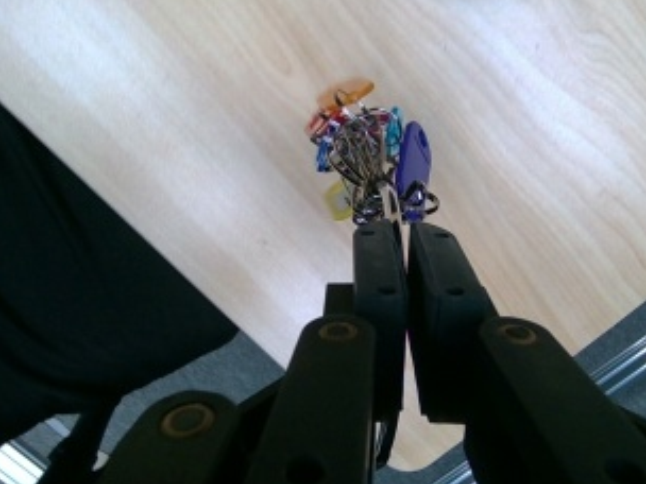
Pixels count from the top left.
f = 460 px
the spot at column 105, row 306 depth (from camera): 37.3 centimetres
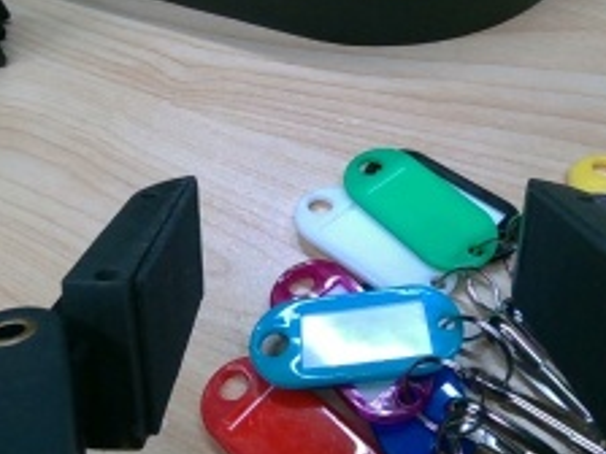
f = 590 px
the spot at column 255, row 444 depth (from camera): 12.6 centimetres
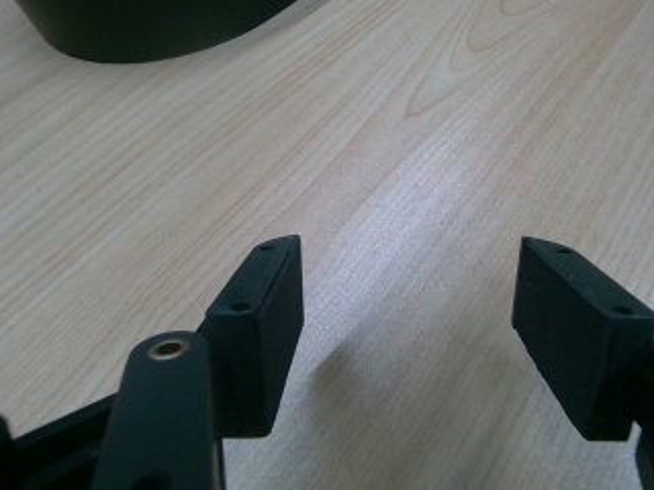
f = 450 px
the spot at column 652, row 180 depth (from camera): 12.8 centimetres
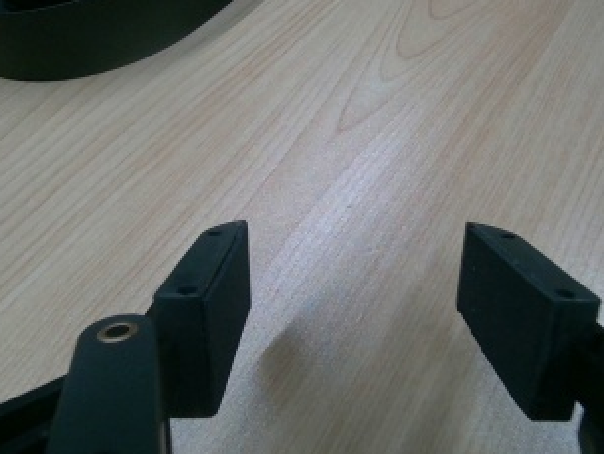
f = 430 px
the spot at column 422, row 276 depth (from camera): 12.1 centimetres
